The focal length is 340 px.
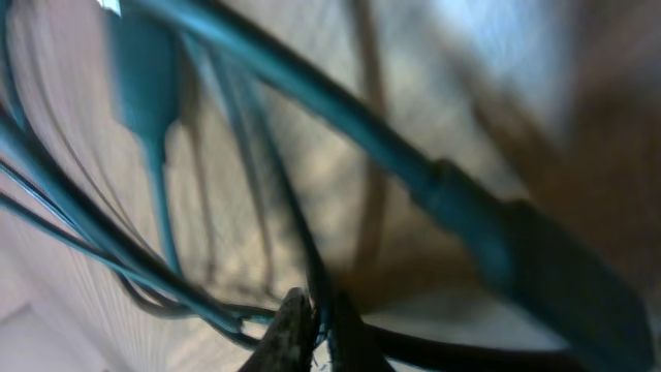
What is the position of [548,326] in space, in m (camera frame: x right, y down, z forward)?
(0.044, 0.028, 0.065)

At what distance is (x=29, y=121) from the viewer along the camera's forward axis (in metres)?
0.161

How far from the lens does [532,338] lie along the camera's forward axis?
69mm

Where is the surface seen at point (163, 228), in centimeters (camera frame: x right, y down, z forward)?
(-6.9, 1.9, 14.0)

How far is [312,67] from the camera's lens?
6.4cm

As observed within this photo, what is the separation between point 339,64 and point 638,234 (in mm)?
54

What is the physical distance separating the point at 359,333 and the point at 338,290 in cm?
2.8

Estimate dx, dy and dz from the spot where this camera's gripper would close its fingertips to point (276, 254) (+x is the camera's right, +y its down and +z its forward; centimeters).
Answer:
(-1.6, -1.3, 0.9)

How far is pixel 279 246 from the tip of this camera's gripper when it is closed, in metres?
0.022

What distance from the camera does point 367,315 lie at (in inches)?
3.72

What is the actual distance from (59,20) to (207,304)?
120 millimetres

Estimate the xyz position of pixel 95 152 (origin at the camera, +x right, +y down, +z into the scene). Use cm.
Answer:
(-9.6, -1.3, 13.8)

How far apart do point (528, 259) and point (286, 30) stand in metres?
0.062

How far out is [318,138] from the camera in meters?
0.072

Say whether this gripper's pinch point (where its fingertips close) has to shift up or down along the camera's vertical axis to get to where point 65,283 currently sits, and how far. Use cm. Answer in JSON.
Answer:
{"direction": "down", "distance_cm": 7.1}

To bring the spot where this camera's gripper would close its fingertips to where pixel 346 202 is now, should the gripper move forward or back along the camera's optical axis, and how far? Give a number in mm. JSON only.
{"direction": "back", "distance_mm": 18}

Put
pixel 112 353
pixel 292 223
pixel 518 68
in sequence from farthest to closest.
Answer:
1. pixel 112 353
2. pixel 292 223
3. pixel 518 68

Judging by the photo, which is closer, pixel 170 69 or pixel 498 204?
pixel 498 204

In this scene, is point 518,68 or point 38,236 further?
point 38,236

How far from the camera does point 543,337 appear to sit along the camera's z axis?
0.067 metres

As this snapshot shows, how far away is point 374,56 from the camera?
5.7 centimetres

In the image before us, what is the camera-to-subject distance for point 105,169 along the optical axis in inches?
5.55

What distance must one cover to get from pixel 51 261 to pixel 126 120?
1.079 feet

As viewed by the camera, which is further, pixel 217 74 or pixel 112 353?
pixel 112 353

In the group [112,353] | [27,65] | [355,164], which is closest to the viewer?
[355,164]

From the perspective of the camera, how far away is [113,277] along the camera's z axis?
229mm

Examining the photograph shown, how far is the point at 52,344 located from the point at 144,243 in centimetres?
95.9
